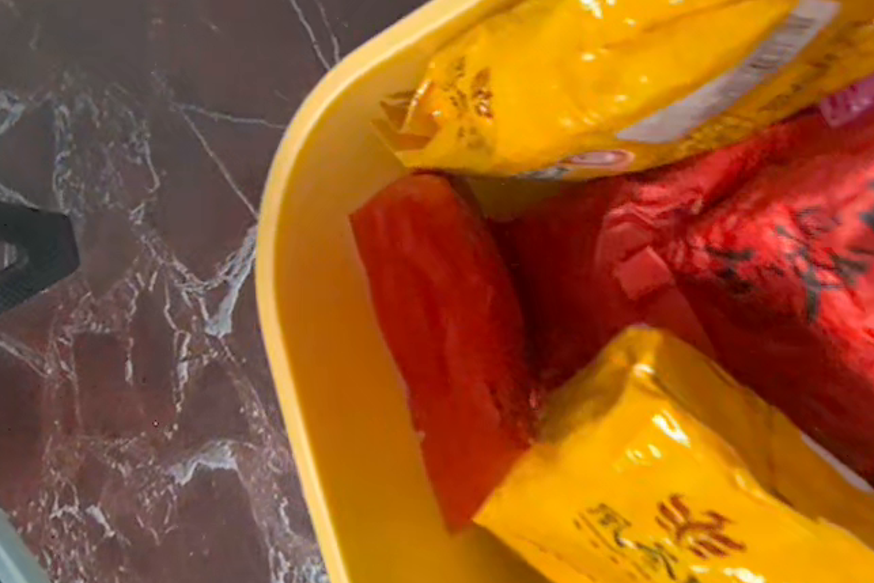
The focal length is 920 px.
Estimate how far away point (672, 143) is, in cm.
17.1
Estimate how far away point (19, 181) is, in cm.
35.5
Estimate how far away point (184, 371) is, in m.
0.314
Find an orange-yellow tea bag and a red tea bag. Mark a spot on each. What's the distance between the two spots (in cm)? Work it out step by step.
Orange-yellow tea bag: pixel (674, 502), depth ≈ 16.0 cm
Red tea bag: pixel (449, 314), depth ≈ 16.7 cm
Difference in the image plane ≈ 4.9 cm
Depth difference = 16.7 - 16.0 = 0.7 cm
Distance = √(difference in the image plane² + depth difference²) = √(4.9² + 0.7²) = 4.9 cm
